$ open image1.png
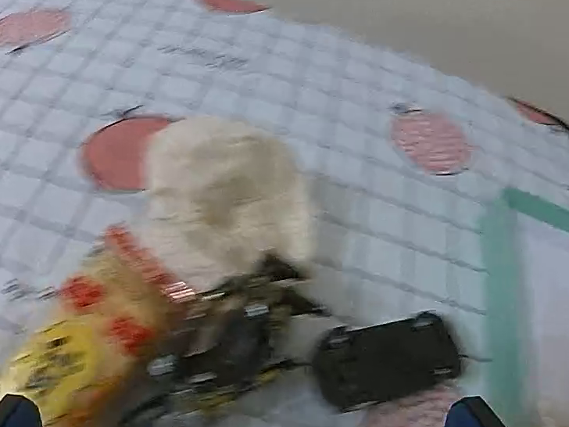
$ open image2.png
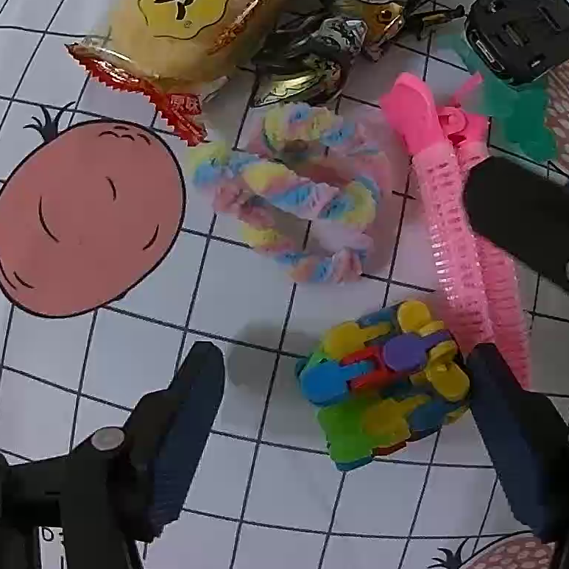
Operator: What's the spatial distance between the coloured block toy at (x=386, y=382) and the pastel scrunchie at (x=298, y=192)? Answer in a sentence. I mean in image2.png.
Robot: As the crow flies, the coloured block toy at (x=386, y=382) to the pastel scrunchie at (x=298, y=192) is 5.3 centimetres.
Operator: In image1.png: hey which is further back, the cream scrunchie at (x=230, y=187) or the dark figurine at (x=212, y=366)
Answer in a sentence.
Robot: Looking at the cream scrunchie at (x=230, y=187) and the dark figurine at (x=212, y=366), the one further back is the cream scrunchie.
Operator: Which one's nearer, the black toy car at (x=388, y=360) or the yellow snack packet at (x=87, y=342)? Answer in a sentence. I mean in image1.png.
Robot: Between the black toy car at (x=388, y=360) and the yellow snack packet at (x=87, y=342), the one more in the foreground is the yellow snack packet.
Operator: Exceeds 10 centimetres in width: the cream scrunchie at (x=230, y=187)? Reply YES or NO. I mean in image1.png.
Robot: NO
